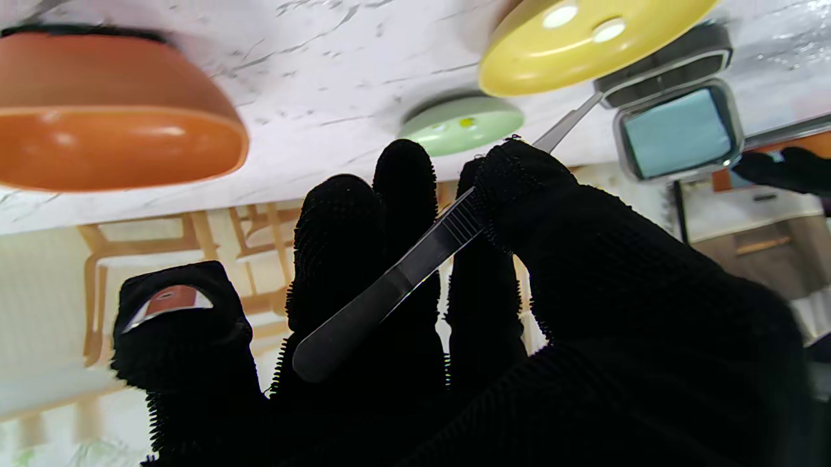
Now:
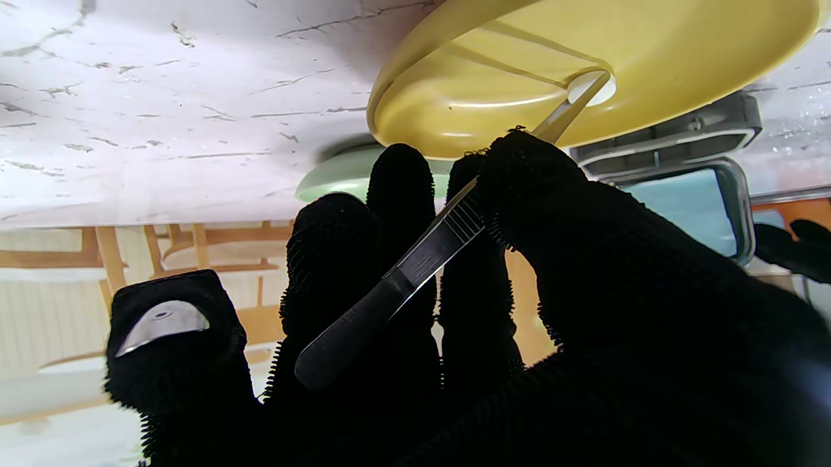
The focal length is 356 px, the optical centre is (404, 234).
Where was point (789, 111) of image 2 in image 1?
[762, 35]
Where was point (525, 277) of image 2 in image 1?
hidden
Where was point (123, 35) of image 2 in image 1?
[348, 32]
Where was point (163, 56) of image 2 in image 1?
[360, 42]
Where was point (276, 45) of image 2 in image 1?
[424, 28]
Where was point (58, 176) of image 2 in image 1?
hidden
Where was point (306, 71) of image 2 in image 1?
[433, 43]
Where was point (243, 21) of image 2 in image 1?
[414, 16]
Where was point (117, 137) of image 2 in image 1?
[289, 108]
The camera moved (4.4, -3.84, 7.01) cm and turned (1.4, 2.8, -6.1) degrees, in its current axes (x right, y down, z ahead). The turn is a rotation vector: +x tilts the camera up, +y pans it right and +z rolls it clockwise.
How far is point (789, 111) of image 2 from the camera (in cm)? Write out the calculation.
In image 1: (762, 35)
Lens distortion: too large to triangulate
Depth ~ 17.2 cm
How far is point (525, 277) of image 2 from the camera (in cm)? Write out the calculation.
In image 1: hidden, so can't triangulate
Depth ~ 65.6 cm
